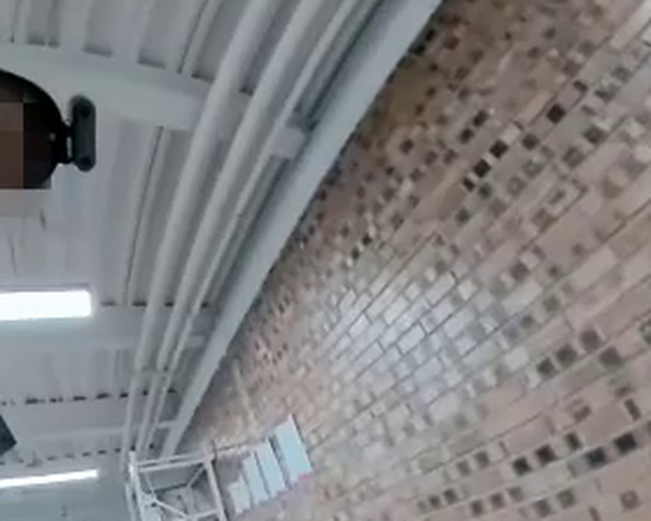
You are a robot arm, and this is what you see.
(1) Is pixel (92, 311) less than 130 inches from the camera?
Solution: Yep.
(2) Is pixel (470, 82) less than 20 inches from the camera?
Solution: Nope.
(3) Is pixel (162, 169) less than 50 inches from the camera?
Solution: Nope.
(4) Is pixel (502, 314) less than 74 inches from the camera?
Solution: Yep.
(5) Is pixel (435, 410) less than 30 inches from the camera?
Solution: Nope.
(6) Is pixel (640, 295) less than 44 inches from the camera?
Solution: Yep.
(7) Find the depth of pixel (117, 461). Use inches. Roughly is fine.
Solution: Looking through the camera, pixel (117, 461) is about 142 inches away.
